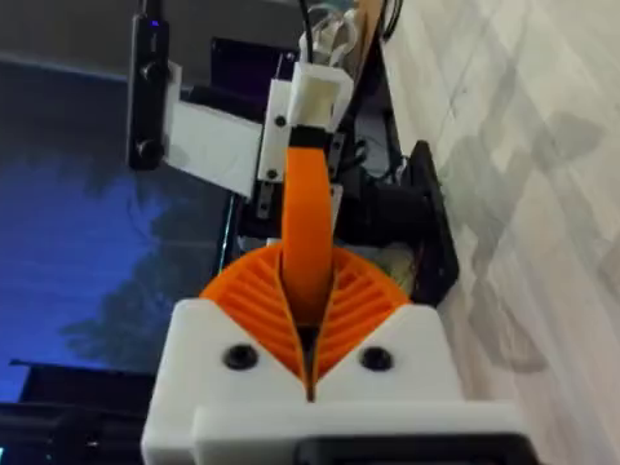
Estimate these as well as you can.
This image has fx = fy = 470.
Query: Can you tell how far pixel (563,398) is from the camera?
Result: It's about 28.0 cm away.
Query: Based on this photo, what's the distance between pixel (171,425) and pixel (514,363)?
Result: Close to 28.3 cm.
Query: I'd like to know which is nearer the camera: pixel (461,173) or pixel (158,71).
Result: Closer: pixel (158,71)
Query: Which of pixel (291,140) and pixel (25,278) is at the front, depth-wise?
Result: It looks like pixel (291,140) is nearer.
